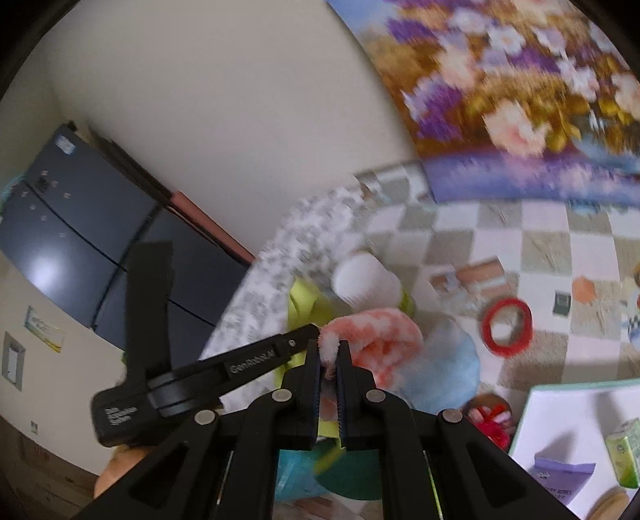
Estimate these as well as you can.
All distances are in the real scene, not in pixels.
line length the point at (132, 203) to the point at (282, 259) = 112.6 centimetres
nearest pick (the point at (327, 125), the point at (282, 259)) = the point at (327, 125)
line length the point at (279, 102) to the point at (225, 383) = 55.1 centimetres
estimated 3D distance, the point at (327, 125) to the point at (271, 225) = 64.2 centimetres
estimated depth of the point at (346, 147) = 50.3 centimetres
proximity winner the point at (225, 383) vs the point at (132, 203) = the point at (225, 383)
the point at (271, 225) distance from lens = 105.9 centimetres
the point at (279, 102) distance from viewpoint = 46.7 centimetres
